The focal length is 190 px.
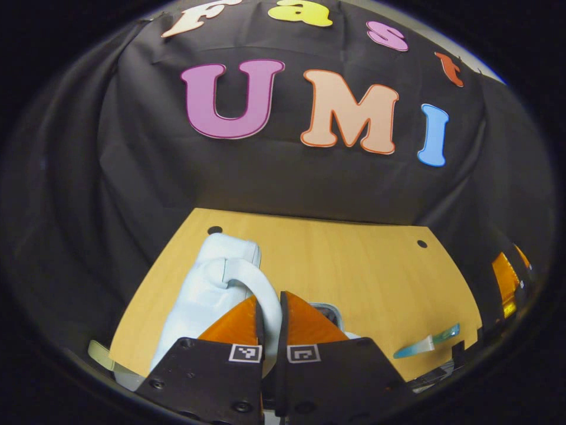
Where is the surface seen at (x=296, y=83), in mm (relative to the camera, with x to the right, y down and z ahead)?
(42, -398, 399)

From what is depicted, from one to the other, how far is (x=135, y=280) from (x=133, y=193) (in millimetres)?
510

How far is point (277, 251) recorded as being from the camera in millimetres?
558

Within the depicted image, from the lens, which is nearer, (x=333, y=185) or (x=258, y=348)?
(x=258, y=348)

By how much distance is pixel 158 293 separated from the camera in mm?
366

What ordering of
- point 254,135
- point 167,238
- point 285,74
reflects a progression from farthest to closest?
point 167,238 > point 254,135 > point 285,74

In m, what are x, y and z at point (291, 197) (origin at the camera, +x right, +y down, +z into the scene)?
(0.030, -0.059, 0.652)

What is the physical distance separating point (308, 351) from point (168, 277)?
0.497 m

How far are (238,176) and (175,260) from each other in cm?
36.1

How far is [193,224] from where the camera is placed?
628 millimetres

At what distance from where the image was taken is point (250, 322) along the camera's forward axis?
89 mm

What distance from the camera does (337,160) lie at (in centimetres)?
56.1

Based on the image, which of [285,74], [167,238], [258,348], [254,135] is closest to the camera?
[258,348]

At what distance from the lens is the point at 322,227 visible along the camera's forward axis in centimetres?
67.8

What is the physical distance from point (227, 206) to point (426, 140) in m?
0.808

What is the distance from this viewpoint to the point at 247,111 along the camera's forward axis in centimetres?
45.4

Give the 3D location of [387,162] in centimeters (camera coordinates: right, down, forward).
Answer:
(35.8, -19.5, 55.7)

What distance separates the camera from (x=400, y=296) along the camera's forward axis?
1.380 ft

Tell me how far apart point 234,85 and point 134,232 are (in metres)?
0.802

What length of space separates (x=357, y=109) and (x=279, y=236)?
0.518 m

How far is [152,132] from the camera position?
0.466m

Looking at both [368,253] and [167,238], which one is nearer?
[368,253]

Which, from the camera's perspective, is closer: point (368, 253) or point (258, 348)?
point (258, 348)
